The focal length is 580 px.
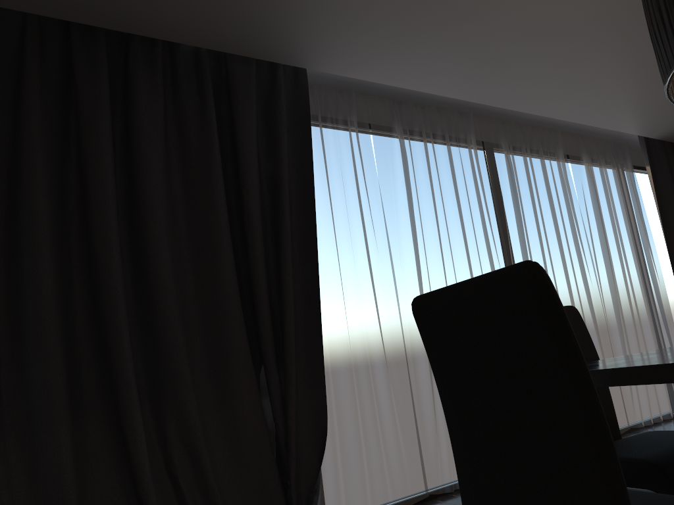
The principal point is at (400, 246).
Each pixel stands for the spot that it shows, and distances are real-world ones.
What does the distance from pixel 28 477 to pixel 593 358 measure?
2.17 m

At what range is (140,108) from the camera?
2.83 m

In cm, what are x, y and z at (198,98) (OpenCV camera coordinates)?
(-107, -78, 306)

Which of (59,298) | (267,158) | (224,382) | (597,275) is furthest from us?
(597,275)

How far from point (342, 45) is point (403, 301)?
1.63 m

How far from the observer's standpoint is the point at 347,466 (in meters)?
3.28

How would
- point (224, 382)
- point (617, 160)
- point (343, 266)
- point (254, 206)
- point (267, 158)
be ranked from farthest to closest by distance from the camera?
1. point (617, 160)
2. point (343, 266)
3. point (267, 158)
4. point (254, 206)
5. point (224, 382)

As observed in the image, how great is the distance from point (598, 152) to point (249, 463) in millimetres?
4296

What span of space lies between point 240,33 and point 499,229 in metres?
2.44

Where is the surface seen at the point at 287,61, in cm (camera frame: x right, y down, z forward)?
(-60, -99, 310)

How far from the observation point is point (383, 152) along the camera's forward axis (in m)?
3.98

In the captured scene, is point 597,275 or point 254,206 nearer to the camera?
point 254,206

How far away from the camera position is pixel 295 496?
2.85m

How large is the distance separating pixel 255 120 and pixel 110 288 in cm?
121

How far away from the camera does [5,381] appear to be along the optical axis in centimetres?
226

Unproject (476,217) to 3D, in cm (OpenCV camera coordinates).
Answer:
(58, -22, 437)

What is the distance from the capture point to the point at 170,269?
2736mm

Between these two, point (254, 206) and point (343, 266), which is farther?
point (343, 266)

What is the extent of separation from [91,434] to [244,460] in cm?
70

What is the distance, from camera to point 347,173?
376cm

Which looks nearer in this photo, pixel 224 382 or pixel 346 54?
pixel 224 382

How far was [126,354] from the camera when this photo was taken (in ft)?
8.02

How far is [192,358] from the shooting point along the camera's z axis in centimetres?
276
